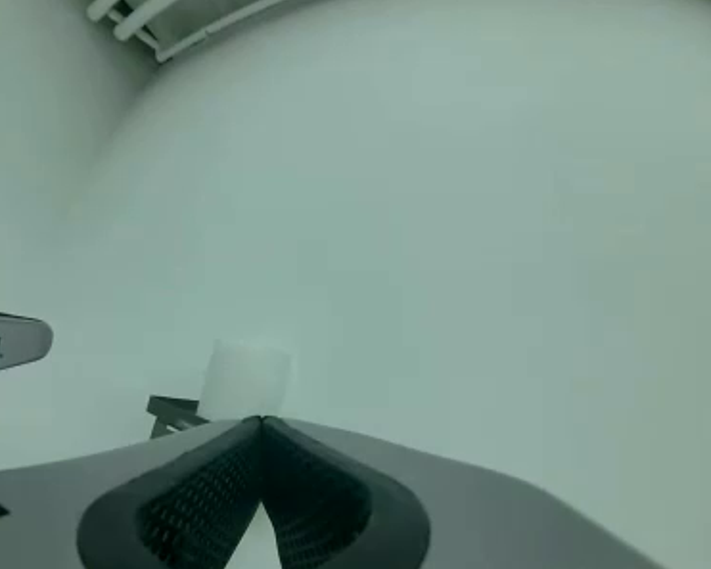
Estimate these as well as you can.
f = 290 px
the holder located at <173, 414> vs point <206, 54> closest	The holder located at <173, 414>
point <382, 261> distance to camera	384 millimeters
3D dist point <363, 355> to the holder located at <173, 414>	226 millimeters
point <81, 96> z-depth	787 millimeters
